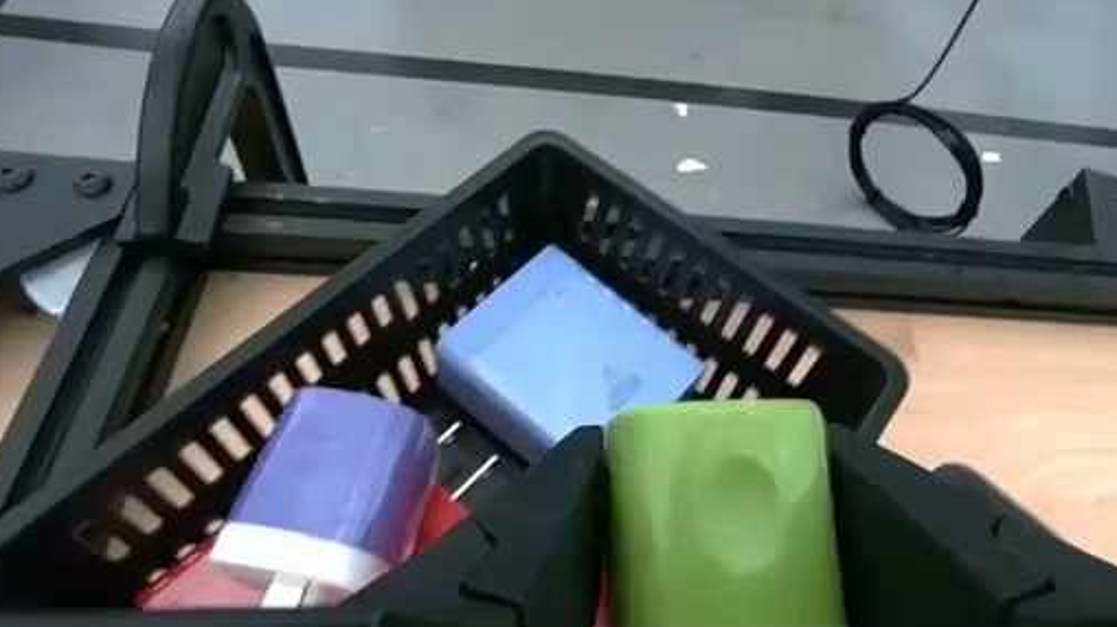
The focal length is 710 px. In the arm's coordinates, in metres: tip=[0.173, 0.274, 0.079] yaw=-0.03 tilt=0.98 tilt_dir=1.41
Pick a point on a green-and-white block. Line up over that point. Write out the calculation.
Green-and-white block: at (720, 542)
Spot straight below the gripper: (705, 448)
Error right in the image ≈ -0.004 m
Error up in the image ≈ -0.021 m
Image right, in the arm's axes = (cos(yaw), sin(yaw)) = (cos(-0.03), sin(-0.03)) = (1.000, -0.030)
Image up, in the arm's axes = (-sin(yaw), cos(yaw)) = (0.030, 1.000)
Move = error right × image right + error up × image up = -0.004 × (1.000, -0.030) + (-0.021) × (0.030, 1.000) = (-0.005, -0.021) m
Target = tip + move = (0.173, 0.274) + (-0.005, -0.021) = (0.168, 0.253) m
Length of the move = √((-0.005)² + (-0.021)²) = 0.022 m
Lined up already (within 0.02 m)? 0.022 ≥ 0.02, so no
